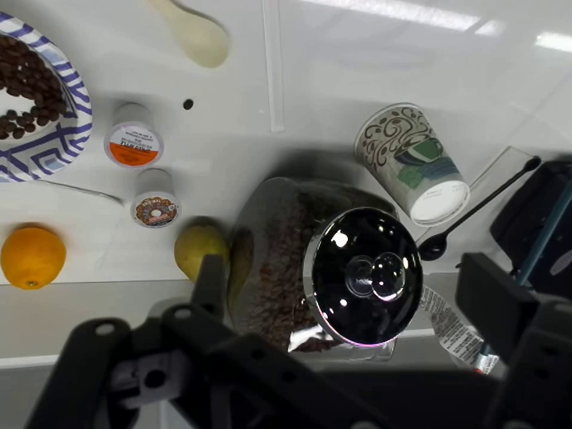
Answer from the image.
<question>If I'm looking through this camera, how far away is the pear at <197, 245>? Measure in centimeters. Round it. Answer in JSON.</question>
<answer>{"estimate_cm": 48}</answer>
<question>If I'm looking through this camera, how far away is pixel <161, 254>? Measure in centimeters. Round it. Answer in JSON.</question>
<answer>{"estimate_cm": 54}</answer>
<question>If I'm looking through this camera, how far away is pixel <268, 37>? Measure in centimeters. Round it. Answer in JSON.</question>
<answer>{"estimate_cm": 38}</answer>
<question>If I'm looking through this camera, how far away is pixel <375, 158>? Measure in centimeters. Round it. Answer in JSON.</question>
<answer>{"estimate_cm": 46}</answer>
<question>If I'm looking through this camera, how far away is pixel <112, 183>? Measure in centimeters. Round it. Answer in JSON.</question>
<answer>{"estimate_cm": 45}</answer>
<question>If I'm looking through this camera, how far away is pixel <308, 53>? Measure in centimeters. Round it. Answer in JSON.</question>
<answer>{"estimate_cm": 41}</answer>
